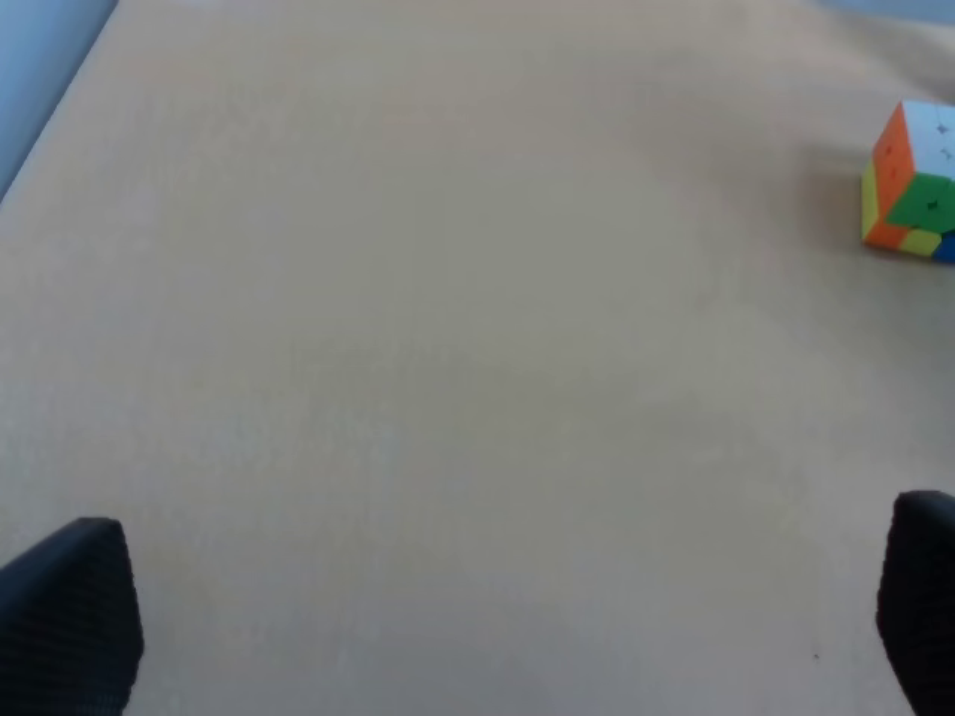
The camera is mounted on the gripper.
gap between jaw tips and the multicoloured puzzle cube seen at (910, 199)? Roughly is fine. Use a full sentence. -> The Euclidean distance from the gripper fingertips to the multicoloured puzzle cube seen at (910, 199) is 41 cm.
